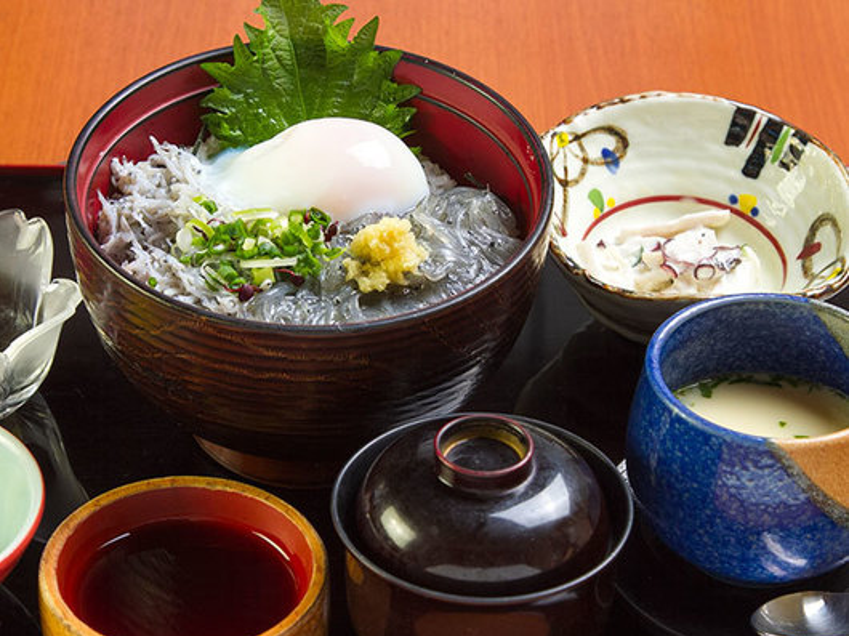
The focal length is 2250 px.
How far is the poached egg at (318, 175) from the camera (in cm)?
81.4
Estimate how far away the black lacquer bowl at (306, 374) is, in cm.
73.1
